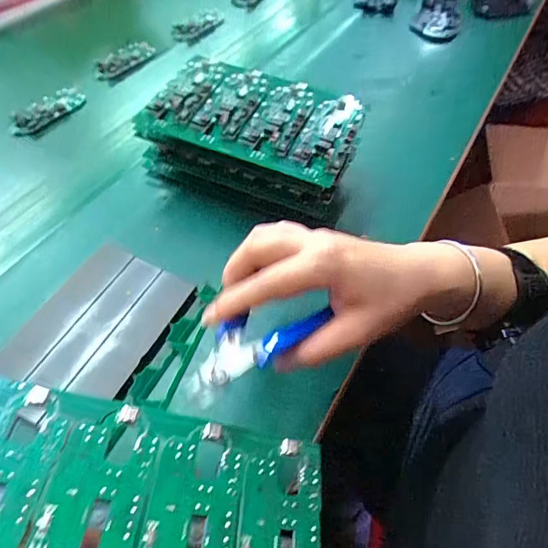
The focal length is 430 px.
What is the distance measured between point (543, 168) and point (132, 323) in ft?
3.46

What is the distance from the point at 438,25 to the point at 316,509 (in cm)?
79.5

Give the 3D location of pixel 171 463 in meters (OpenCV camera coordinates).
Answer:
(-0.056, 0.103, 0.236)

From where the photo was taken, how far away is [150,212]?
469 millimetres

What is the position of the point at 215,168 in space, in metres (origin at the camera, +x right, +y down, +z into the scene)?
(-0.057, -0.103, 0.423)

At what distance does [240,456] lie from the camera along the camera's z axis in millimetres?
251

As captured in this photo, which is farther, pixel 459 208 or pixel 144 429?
pixel 459 208

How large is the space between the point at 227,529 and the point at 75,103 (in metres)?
0.50

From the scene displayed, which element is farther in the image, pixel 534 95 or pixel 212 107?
pixel 534 95

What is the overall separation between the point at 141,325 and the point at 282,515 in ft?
0.59

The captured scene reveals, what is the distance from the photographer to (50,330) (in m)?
0.46

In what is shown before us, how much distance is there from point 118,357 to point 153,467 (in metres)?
0.12

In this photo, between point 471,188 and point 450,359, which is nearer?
point 450,359

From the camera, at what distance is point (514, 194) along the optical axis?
102.9cm

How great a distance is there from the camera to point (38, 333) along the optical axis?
462 millimetres

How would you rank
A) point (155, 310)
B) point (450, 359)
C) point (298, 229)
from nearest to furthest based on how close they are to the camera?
point (298, 229), point (155, 310), point (450, 359)

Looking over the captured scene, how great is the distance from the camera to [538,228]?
1099 millimetres

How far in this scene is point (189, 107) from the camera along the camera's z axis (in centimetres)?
38.6

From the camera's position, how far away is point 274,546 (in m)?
0.23

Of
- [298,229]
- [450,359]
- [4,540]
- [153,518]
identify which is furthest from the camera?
[450,359]

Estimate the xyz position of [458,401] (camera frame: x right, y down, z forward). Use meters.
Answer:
(0.198, 0.136, 0.466)

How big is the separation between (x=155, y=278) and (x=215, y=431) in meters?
0.16

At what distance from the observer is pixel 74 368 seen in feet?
1.05
